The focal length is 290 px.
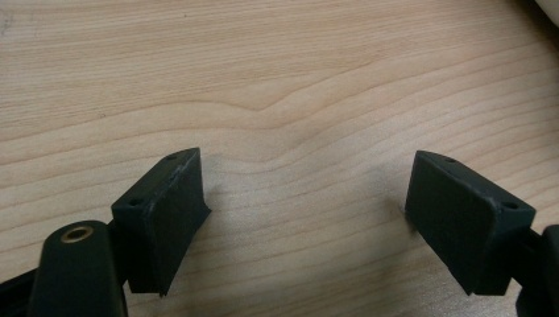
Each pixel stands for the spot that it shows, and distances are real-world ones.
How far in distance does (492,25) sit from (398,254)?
0.136m

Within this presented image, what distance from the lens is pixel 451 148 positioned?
0.119m

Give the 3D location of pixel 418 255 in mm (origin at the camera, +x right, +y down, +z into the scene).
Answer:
(49, 34, 100)

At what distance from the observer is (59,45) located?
0.143 metres

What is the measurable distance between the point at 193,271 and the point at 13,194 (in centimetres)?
7.6

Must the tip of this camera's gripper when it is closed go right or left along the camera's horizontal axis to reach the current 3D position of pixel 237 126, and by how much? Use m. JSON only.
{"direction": "left", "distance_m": 0.027}

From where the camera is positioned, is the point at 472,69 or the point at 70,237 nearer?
the point at 70,237

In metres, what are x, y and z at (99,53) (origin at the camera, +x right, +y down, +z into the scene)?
(-0.089, -0.052, 0.140)

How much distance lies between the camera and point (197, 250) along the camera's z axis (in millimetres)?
100

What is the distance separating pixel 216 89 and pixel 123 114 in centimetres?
4.2

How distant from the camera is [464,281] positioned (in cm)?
7.0

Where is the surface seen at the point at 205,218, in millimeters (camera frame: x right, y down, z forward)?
(-27, 22, 104)

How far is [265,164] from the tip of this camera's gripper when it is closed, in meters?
0.016

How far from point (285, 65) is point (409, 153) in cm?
7.0

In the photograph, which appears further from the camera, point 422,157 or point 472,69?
point 472,69

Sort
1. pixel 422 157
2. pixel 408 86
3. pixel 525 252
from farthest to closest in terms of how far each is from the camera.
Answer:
pixel 408 86
pixel 422 157
pixel 525 252

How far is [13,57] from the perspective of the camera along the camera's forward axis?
0.456 feet

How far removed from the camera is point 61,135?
0.391 feet

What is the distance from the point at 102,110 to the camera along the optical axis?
0.410 ft

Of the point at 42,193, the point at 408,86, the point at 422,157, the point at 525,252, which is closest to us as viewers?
the point at 525,252

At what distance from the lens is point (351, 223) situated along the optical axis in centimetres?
10.4

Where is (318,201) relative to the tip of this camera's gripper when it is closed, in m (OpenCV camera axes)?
(0.005, 0.009, -0.006)

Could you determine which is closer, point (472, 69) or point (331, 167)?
point (331, 167)

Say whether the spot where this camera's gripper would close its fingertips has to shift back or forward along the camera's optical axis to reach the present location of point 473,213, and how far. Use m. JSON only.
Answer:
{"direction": "back", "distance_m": 0.047}

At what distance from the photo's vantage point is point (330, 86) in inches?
5.21

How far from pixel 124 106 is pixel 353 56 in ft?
0.361

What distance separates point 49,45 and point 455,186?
187mm
